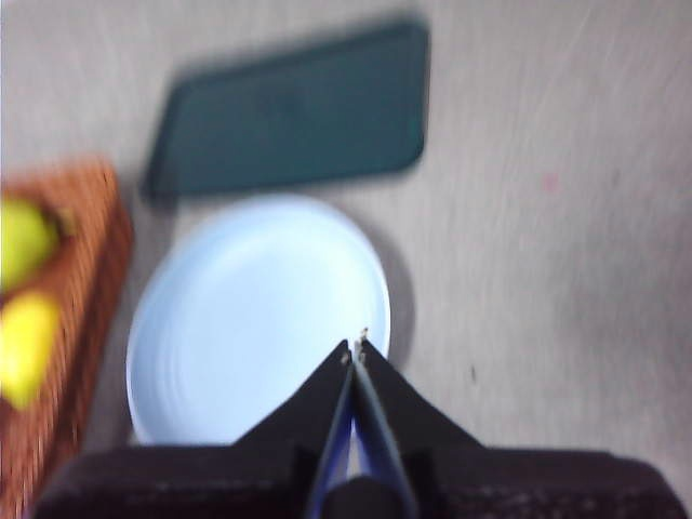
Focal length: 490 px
The left/right gap between the gripper fingers and the plate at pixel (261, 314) measures 0.070 meters left.
Measured against the claw, the lemon lies left.
Looking down the gripper's axis, the fingertips are behind the lemon by 0.214 meters.
Seen from the camera, the plate lies at a depth of 0.360 meters.
